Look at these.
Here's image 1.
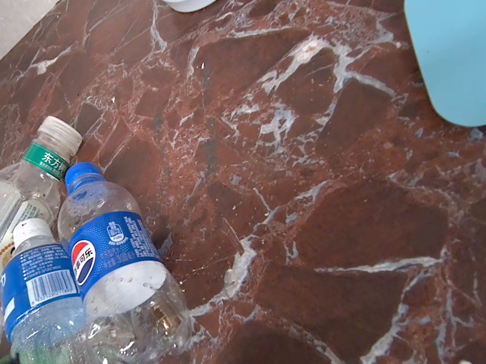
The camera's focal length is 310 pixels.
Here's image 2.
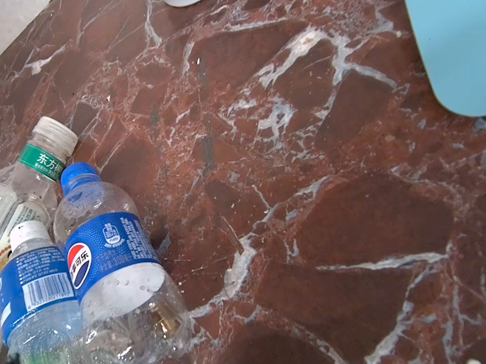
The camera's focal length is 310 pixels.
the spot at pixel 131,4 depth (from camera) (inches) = 13.3
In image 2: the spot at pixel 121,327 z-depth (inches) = 6.0
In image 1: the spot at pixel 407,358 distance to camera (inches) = 6.7
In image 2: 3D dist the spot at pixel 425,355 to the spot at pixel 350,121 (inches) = 4.8
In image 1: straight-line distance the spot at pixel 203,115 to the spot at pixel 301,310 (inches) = 6.1
